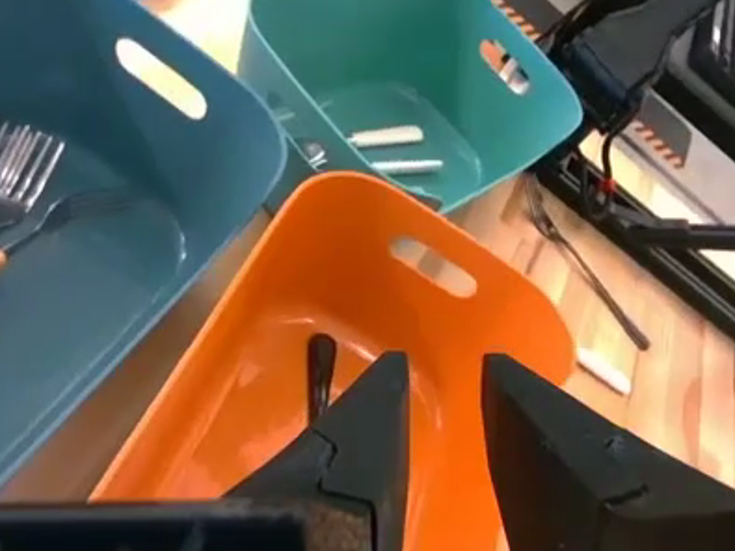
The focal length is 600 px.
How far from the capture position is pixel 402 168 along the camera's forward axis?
20.71 inches

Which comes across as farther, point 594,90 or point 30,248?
point 594,90

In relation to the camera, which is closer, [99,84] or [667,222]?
[99,84]

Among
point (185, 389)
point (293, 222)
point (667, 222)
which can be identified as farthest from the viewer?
point (667, 222)

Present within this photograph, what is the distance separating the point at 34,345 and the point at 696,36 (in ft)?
3.340

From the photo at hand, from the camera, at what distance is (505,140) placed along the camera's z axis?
0.563m

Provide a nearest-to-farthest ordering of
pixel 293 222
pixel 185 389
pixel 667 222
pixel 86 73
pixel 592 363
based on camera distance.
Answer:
pixel 185 389 < pixel 293 222 < pixel 86 73 < pixel 592 363 < pixel 667 222

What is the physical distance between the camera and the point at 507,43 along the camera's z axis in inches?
21.32

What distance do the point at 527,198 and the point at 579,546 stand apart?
579 millimetres

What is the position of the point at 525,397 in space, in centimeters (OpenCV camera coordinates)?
(2.2, 1.7, 8.5)

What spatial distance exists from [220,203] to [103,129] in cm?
8.9

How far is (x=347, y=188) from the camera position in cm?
33.4

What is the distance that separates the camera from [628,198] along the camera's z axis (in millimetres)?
672

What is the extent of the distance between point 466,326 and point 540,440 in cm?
31.5

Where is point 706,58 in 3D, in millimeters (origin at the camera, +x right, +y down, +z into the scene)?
(509, -326, 875)

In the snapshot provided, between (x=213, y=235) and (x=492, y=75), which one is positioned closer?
(x=213, y=235)

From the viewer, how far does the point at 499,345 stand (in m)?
0.376

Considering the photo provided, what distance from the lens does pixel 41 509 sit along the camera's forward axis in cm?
3.6

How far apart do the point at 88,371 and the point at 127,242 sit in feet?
0.284

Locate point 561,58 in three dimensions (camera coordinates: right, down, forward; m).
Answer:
(0.185, -0.207, 0.566)

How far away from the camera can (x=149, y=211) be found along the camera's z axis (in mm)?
391

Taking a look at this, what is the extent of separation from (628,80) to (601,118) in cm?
5.3

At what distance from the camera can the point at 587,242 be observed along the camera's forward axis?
622 mm
